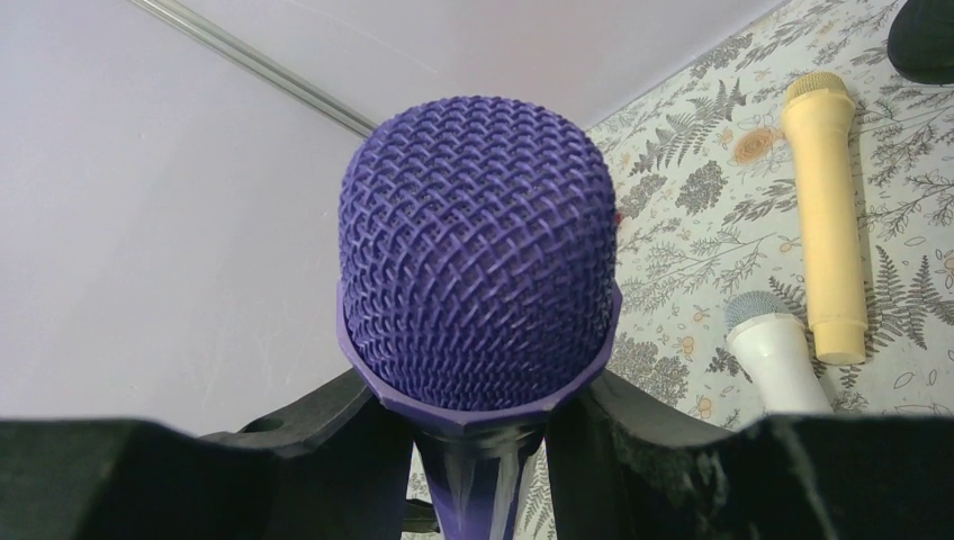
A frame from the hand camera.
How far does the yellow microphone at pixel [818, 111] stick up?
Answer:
4.8 cm
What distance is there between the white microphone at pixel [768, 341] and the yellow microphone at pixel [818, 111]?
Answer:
18.3 cm
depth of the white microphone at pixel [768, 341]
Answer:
31.5 cm
